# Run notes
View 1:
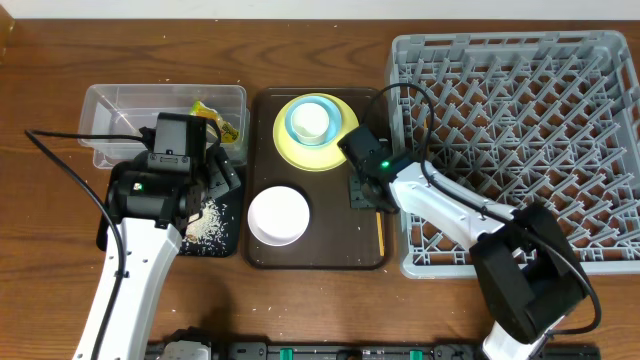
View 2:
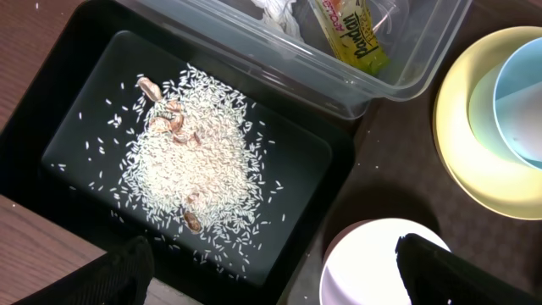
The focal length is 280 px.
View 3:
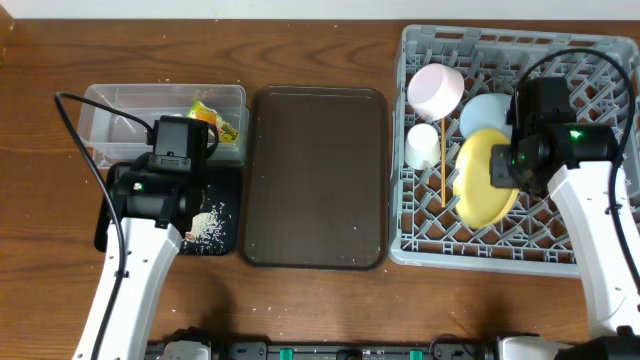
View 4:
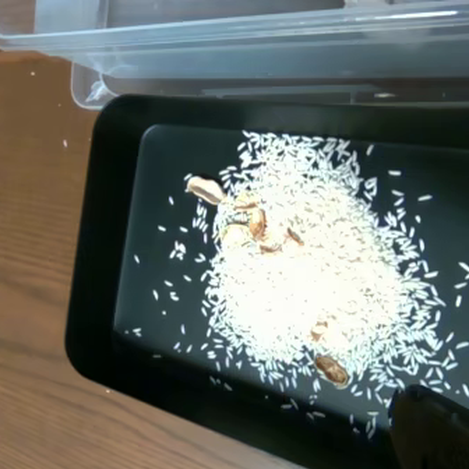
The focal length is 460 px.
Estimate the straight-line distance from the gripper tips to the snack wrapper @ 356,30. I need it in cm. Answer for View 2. roughly 22.9 cm
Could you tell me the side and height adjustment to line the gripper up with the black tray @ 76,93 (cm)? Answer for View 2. 18.9 cm to the left, 0.8 cm up
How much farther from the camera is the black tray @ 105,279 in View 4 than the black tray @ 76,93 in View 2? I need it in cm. 6.4 cm
